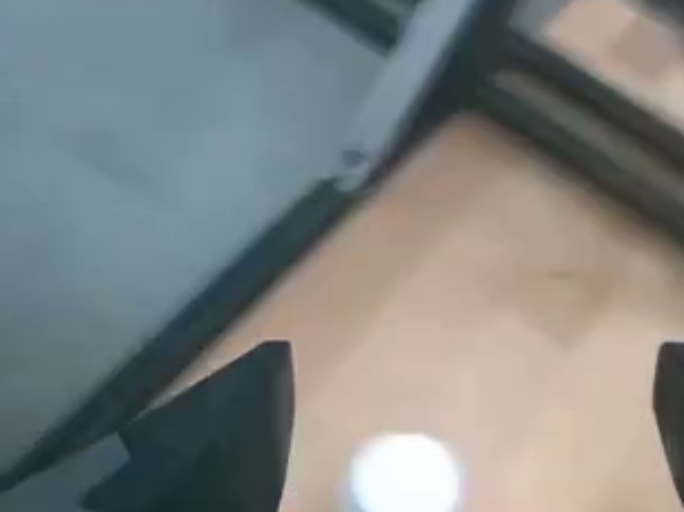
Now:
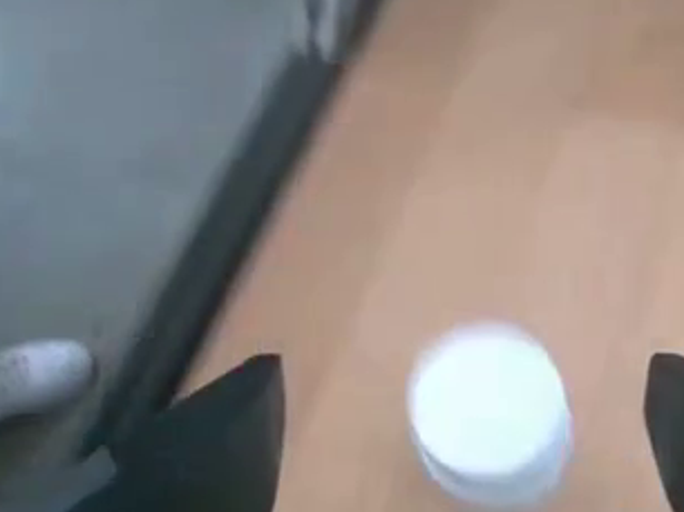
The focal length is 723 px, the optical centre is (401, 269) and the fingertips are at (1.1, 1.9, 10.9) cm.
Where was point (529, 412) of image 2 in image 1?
[435, 497]
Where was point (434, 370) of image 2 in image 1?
[378, 448]
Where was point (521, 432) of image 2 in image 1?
[428, 507]
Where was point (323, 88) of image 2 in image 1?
[334, 213]
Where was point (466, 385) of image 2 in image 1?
[403, 470]
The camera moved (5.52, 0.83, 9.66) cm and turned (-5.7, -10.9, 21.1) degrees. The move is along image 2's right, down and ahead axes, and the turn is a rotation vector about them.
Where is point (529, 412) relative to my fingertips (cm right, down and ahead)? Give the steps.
Match in image 1: (435, 497)
Lens distortion: small
With the camera's turn undone = (435, 497) rotated by (5.7, 10.9, -21.1) degrees = (639, 375)
Disparity in x = 639 − 529 = 110 px
Pixels from centre = 639 − 401 = 238 px
Depth = (focal length × move right − pixels from centre × move ahead) ÷ disparity = (723 × 5.52 − 238 × 9.66) ÷ 110 = (3990.96 − 2299.08) ÷ 110 = 1691.88 ÷ 110 = 15.4 cm
Right of the camera = (x − centre x) × depth ÷ focal length = (529 − 401) × 15.4 ÷ 723 = 2.7 cm
Down from the camera = (y − centre y) × depth ÷ focal length = (412 − 269) × 15.4 ÷ 723 = 3.0 cm
Offset = (right, down, depth) − fingertips = (2.7, 3.0, 15.4) − (1.1, 1.9, 10.9) = (1.6, 1.1, 4.5) cm
If I closed now, would that point be between the fingertips? no
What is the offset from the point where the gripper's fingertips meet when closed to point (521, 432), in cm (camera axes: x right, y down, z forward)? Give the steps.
Match in image 1: (428, 507)
Lens distortion: small
With the camera's turn undone = (428, 507) rotated by (5.7, 10.9, -21.1) degrees = (636, 387)
Disparity in x = 636 − 521 = 115 px
Pixels from centre = 636 − 401 = 235 px
Depth = (focal length × move right − pixels from centre × move ahead) ÷ disparity = (723 × 5.52 − 235 × 9.66) ÷ 115 = (3990.96 − 2270.1) ÷ 115 = 1720.86 ÷ 115 = 15.0 cm
Right of the camera = (x − centre x) × depth ÷ focal length = (521 − 401) × 15.0 ÷ 723 = 2.5 cm
Down from the camera = (y − centre y) × depth ÷ focal length = (432 − 269) × 15.0 ÷ 723 = 3.4 cm
Offset = (right, down, depth) − fingertips = (2.5, 3.4, 15.0) − (1.1, 1.9, 10.9) = (1.4, 1.5, 4.1) cm
If I closed now, would that point be between the fingertips? no
